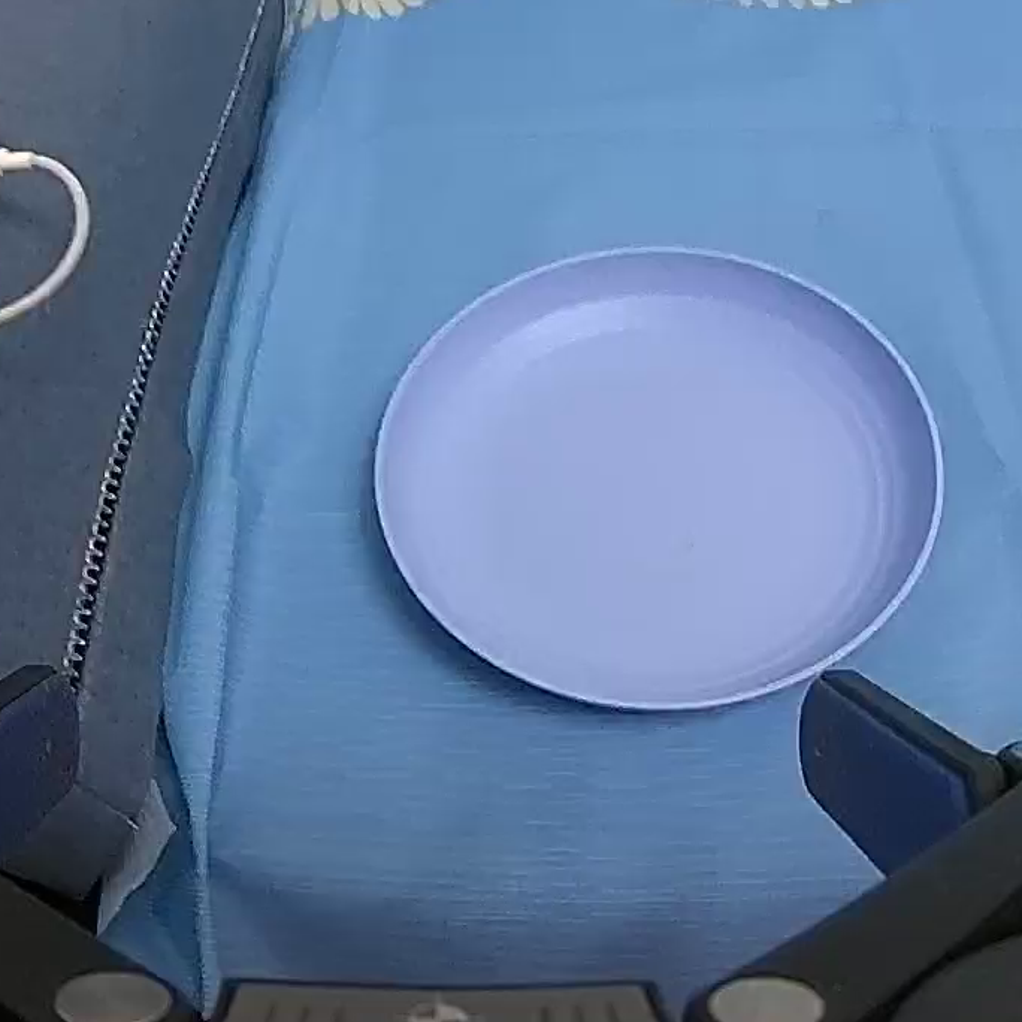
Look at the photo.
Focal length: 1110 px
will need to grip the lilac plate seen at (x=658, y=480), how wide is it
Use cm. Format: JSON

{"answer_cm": 20.1}

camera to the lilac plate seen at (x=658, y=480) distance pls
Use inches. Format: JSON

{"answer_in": 15.6}

